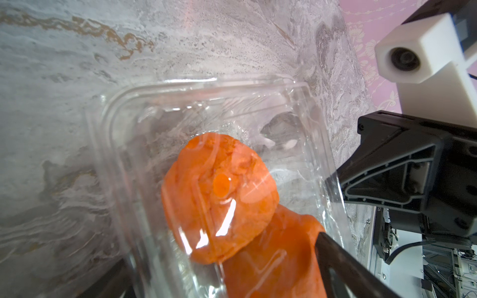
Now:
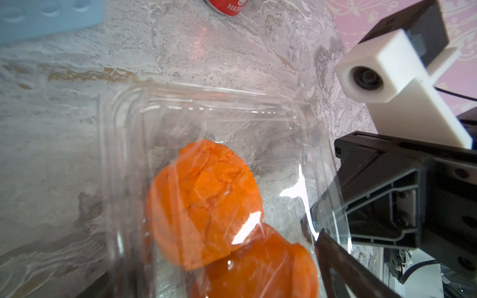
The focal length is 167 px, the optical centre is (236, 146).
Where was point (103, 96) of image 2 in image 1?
[72, 50]
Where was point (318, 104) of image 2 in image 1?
[318, 85]
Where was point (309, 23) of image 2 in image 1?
out of view
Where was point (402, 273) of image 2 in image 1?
[389, 254]
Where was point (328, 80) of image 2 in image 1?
[329, 61]
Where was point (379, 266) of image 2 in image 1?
[368, 248]
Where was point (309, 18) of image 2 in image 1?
out of view
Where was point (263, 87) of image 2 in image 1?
[260, 60]
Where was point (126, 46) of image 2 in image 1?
out of view
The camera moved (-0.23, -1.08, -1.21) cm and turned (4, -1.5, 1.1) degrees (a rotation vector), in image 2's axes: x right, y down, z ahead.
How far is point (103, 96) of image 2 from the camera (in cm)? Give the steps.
Match in image 1: (72, 50)
Lens distortion: small, but non-square pixels can throw off triangulation
Estimated depth ≈ 11.4 cm
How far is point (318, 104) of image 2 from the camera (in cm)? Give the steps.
Match in image 1: (318, 85)
Lens distortion: small
With the camera's turn undone = (318, 85) rotated by (-4, 1.5, -1.1) degrees = (320, 96)
Parallax in y = 96 - 104 = -8 px, too small to triangulate
Estimated depth ≈ 30.7 cm
